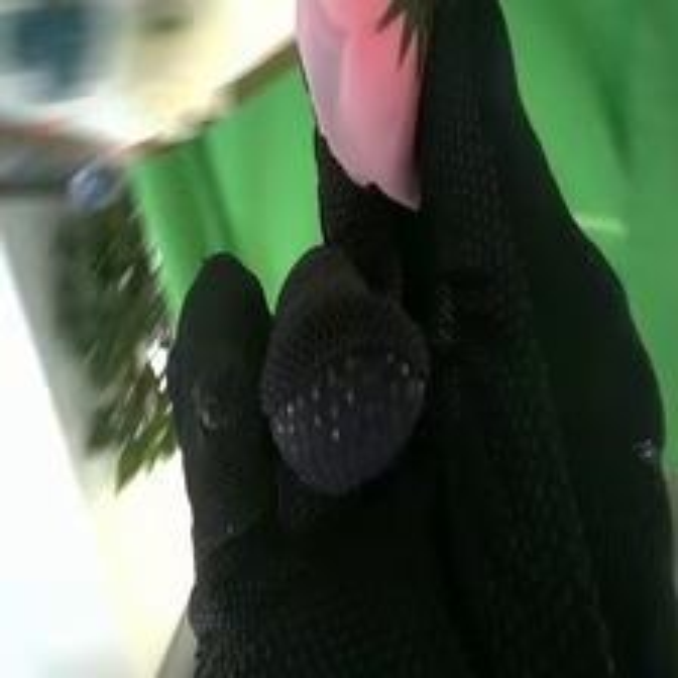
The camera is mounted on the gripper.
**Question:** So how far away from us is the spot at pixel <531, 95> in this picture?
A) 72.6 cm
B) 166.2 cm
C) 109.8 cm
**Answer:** C) 109.8 cm

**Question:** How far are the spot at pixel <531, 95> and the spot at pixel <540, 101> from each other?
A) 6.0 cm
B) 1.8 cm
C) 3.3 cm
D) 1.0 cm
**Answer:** C) 3.3 cm

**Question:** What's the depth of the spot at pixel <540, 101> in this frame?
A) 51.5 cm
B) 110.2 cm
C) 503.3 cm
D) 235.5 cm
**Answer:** B) 110.2 cm

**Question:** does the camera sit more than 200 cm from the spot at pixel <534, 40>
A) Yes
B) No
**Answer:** B) No

